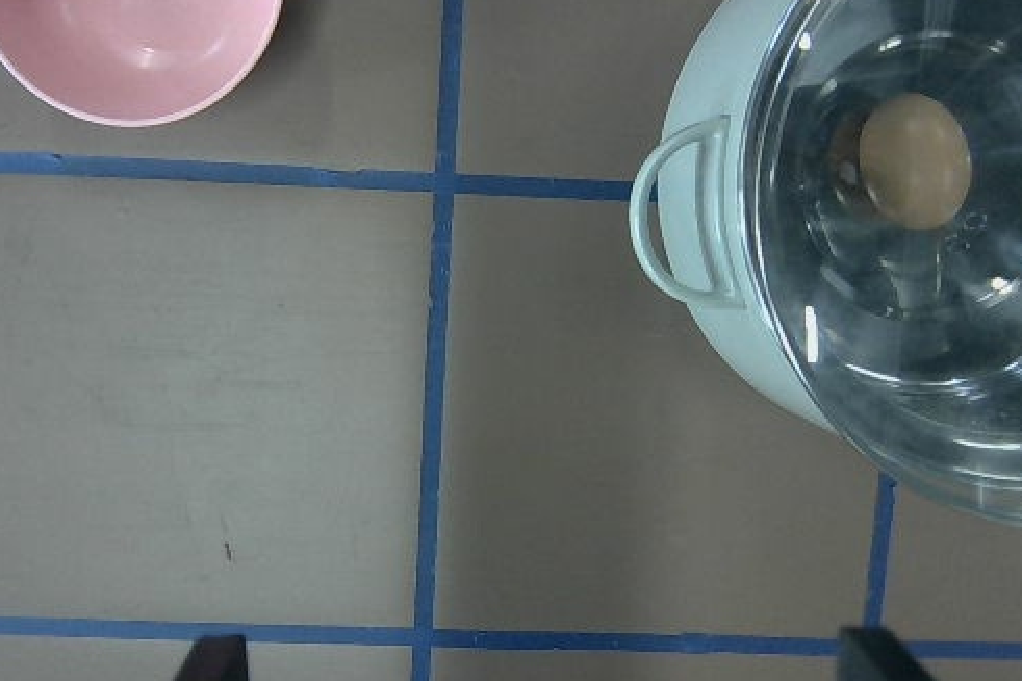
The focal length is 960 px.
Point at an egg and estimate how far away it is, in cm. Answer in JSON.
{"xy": [914, 142], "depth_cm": 40.6}
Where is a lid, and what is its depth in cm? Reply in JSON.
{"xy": [927, 73], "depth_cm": 43.7}
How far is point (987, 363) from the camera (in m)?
0.430
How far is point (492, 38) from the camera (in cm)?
46.9
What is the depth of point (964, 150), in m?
0.402
